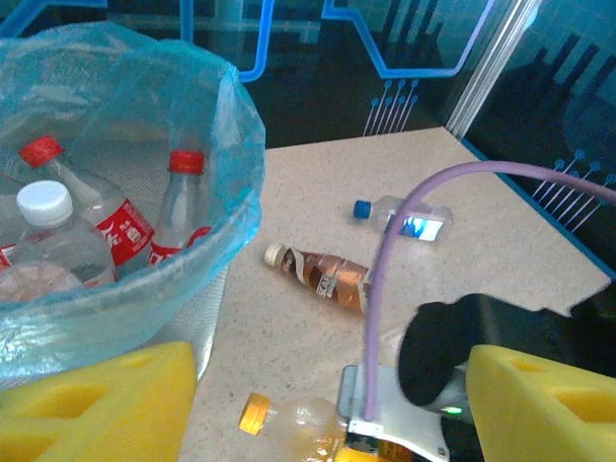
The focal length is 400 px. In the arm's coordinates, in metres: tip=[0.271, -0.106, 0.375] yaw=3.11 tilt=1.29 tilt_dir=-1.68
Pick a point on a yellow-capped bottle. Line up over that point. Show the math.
Yellow-capped bottle: at (289, 429)
Spot straight below the gripper: below the picture
Offset right in the picture ~ 0.049 m
Offset up in the picture ~ 0.107 m
Picture right, in the arm's axes = (cos(yaw), sin(yaw)) = (cos(3.11), sin(3.11)) = (-1.000, 0.032)
Picture up, in the arm's axes = (-sin(yaw), cos(yaw)) = (-0.032, -1.000)
Move = offset right * picture right + offset up * picture up = 0.049 * (-1.000, 0.032) + 0.107 * (-0.032, -1.000) = (-0.052, -0.105) m
Goal = tip + move = (0.271, -0.106) + (-0.052, -0.105) = (0.219, -0.211) m
Distance to move = sqrt((-0.052)**2 + (-0.105)**2) = 0.117 m
Lined up to begin with (within 0.02 m)? 0.117 >= 0.02, so no
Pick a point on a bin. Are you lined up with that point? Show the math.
Bin: at (237, 109)
Spot straight below the gripper: below the picture
Offset right in the picture ~ -0.054 m
Offset up in the picture ~ 0.229 m
Picture right, in the arm's axes = (cos(yaw), sin(yaw)) = (cos(3.11), sin(3.11)) = (-1.000, 0.032)
Picture up, in the arm's axes = (-sin(yaw), cos(yaw)) = (-0.032, -1.000)
Move = offset right * picture right + offset up * picture up = -0.054 * (-1.000, 0.032) + 0.229 * (-0.032, -1.000) = (0.047, -0.231) m
Goal = tip + move = (0.271, -0.106) + (0.047, -0.231) = (0.318, -0.337) m
Distance to move = sqrt(0.047**2 + (-0.231)**2) = 0.236 m
Lined up (within 0.02 m)? 0.236 >= 0.02, so no
